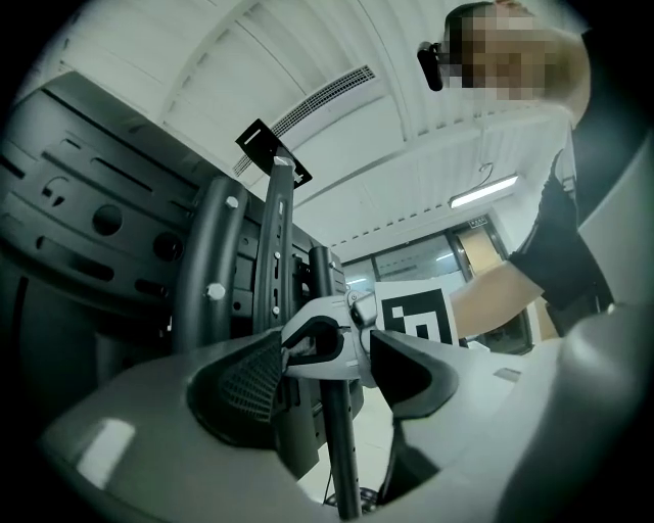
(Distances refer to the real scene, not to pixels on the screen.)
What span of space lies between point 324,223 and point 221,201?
8.463 ft

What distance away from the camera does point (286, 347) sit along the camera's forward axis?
0.521ft

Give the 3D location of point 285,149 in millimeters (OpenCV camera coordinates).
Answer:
(-119, -319, 386)

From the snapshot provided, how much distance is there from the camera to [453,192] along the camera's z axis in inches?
81.97

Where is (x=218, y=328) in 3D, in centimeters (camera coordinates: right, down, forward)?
(-8.3, 5.4, 9.9)

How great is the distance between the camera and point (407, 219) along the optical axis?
2.767 meters

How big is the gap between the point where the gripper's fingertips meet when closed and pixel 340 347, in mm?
60

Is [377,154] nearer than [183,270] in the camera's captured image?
No

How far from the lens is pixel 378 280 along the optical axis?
3.327 meters

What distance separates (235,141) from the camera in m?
0.350

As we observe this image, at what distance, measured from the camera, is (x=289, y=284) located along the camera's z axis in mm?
258

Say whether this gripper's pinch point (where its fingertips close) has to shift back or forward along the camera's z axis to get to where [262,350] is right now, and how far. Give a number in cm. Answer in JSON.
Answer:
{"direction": "back", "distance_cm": 4.2}

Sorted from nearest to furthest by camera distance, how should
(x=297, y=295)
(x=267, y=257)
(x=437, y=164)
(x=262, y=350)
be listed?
(x=262, y=350)
(x=267, y=257)
(x=297, y=295)
(x=437, y=164)

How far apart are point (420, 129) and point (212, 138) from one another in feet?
6.861

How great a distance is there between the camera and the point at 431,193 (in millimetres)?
2120

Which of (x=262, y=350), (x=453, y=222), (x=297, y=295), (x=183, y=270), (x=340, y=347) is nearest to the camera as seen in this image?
(x=262, y=350)

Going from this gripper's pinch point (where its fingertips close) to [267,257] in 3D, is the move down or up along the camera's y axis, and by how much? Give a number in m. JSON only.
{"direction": "up", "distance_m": 0.055}

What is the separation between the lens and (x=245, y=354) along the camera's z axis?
0.056 metres

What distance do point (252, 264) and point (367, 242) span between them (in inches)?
123.75

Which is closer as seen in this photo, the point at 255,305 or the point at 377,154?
the point at 255,305

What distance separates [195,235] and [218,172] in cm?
30.9

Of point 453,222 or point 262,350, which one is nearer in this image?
point 262,350

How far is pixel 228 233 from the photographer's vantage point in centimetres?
13.1

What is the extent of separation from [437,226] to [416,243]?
607 mm

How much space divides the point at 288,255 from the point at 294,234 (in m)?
0.247

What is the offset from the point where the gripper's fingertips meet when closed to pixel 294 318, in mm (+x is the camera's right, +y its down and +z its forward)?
(-46, 18, 67)

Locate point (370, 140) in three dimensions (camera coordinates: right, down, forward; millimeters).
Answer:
(365, -987, 1070)
